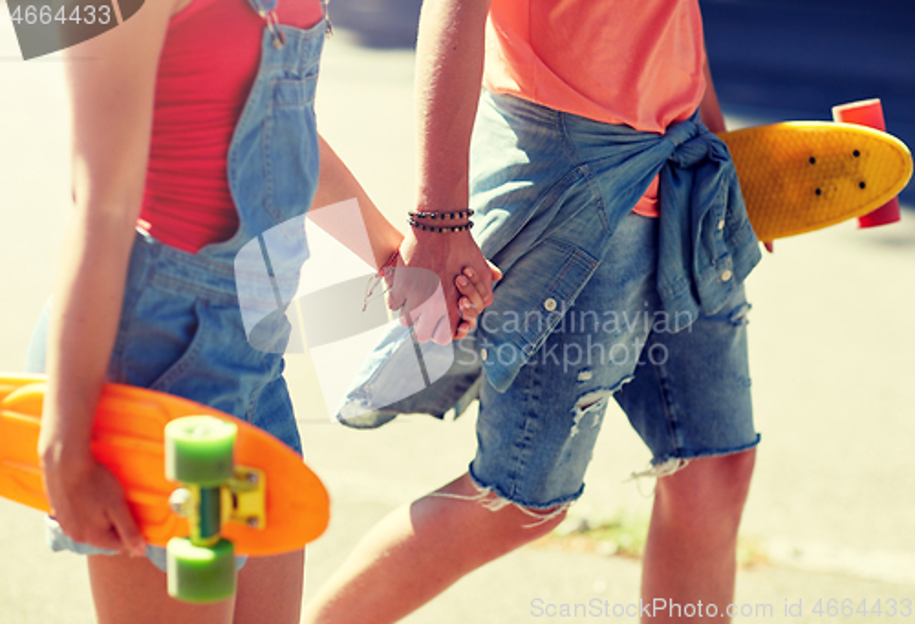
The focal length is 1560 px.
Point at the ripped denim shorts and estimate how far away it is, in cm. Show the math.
Location: (624, 370)
Endpoints: (471, 476), (745, 301)
Apparent size = sqrt((745 - 471)**2 + (476 - 301)**2) = 325 px
Physical size ~ 43.2 cm
Depth = focal length * physical size / apparent size = 1560 * 43.2 / 325 = 207.4 cm
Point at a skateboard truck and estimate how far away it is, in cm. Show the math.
Location: (207, 505)
Endpoints: (205, 602), (209, 416)
Apparent size = sqrt((209 - 205)**2 + (602 - 416)**2) = 186 px
Physical size ~ 18.0 cm
Depth = focal length * physical size / apparent size = 1560 * 18.0 / 186 = 151.0 cm
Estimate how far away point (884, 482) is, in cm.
290.7
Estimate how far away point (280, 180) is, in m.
1.66
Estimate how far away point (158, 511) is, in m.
1.56
